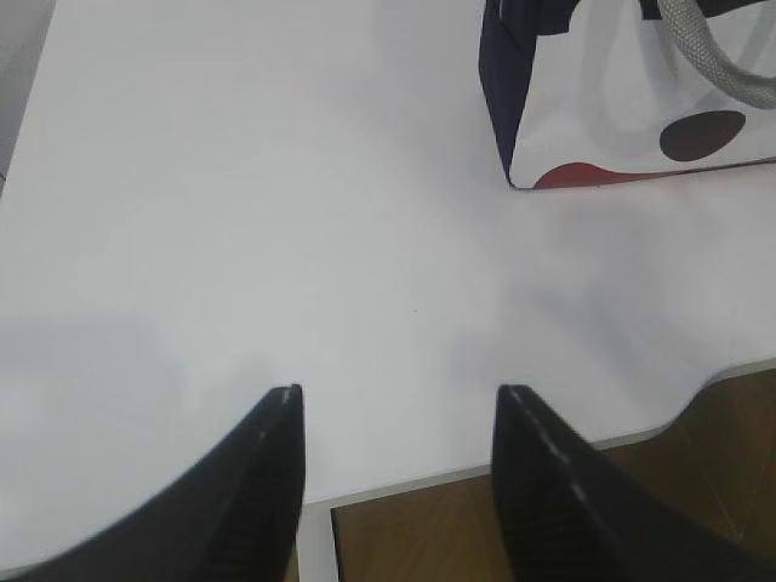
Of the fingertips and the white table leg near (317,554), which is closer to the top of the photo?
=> The fingertips.
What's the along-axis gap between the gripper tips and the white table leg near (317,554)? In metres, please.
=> 0.142 m.
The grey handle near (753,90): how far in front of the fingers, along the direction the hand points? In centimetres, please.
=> 21.4 cm.
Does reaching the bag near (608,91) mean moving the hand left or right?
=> Right.
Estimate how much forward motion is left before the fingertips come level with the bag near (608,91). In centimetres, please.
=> 26.0 cm.
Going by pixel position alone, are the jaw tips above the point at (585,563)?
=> Yes.
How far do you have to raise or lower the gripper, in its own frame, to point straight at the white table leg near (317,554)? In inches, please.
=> Down by 6.9 in.
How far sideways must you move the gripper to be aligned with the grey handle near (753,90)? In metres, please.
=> Right by 0.177 m.
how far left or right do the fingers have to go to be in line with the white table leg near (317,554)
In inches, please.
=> Left by 1.7 in.
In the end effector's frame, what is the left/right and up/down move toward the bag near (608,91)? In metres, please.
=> Right by 0.120 m / up by 0.050 m.
